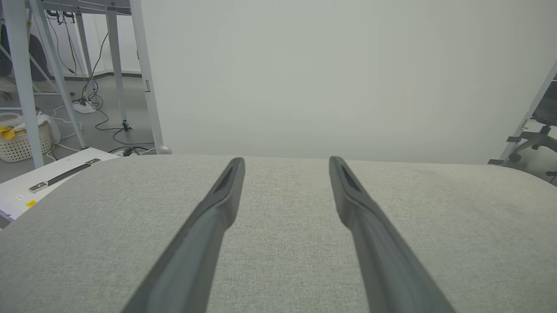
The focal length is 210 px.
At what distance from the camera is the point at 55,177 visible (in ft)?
1.936

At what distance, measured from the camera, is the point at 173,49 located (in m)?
0.472

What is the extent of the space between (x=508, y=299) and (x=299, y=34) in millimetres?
545

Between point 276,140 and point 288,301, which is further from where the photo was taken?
point 276,140

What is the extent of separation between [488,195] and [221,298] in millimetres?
466

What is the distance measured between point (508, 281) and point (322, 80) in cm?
47.8

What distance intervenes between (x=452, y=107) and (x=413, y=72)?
0.620 feet

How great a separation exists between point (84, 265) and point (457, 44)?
0.840 metres

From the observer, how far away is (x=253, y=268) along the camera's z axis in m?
0.218

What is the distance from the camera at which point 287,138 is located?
1.962 feet

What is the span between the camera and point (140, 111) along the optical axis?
1.579 m

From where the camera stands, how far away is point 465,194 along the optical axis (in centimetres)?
36.4

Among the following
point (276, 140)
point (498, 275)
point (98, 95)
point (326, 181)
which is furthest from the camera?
point (98, 95)

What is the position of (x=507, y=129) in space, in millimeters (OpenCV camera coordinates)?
(763, -67, 672)

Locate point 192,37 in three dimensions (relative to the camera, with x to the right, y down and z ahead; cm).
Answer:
(-19.1, -25.0, 46.6)

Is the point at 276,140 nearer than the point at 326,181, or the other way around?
the point at 326,181

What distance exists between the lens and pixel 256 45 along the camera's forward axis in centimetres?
48.8

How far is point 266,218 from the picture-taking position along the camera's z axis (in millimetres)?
279

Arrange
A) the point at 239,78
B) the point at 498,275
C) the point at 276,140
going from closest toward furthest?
the point at 498,275, the point at 239,78, the point at 276,140

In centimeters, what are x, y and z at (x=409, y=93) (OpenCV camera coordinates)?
(36.3, -15.4, 58.1)

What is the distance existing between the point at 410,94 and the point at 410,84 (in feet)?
0.094

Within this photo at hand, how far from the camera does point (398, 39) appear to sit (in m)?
0.515

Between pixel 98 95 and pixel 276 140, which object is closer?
pixel 276 140
